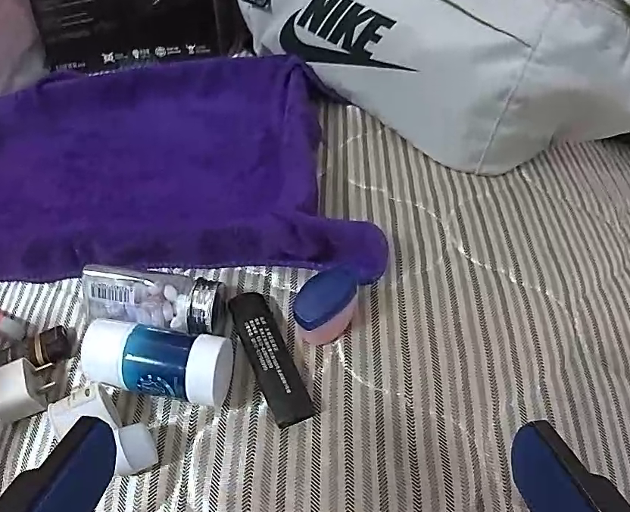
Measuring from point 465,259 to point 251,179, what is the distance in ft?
0.519

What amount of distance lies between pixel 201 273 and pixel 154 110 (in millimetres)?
196

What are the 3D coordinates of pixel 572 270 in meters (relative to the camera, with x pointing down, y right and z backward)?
(0.008, 0.175, -0.284)

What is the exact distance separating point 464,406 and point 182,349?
147 millimetres

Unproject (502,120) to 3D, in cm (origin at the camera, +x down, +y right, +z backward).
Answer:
(-9.4, 12.8, -29.3)

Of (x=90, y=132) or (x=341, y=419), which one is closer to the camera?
(x=341, y=419)

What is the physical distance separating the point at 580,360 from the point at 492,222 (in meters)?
0.115

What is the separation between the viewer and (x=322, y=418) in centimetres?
22.6

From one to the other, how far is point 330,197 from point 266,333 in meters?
0.121

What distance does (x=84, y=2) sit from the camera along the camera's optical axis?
39.5 centimetres

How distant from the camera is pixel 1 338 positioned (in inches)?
10.04

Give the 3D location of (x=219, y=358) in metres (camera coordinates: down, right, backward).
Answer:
(0.048, -0.045, -0.214)

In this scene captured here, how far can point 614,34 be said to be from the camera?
0.733ft

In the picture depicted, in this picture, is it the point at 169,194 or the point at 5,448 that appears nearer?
the point at 5,448

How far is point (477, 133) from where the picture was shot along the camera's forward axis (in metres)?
0.309

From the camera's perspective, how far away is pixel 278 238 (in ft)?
0.859

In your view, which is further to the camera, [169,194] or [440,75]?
[169,194]

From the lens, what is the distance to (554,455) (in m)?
0.085

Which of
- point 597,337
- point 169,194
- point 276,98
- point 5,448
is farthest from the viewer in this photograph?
point 276,98

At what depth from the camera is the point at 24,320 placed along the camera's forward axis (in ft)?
0.864

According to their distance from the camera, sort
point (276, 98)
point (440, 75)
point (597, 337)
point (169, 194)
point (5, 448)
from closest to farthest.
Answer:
point (5, 448)
point (597, 337)
point (440, 75)
point (169, 194)
point (276, 98)

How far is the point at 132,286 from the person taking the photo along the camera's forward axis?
238mm

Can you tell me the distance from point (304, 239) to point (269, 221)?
2.2 centimetres
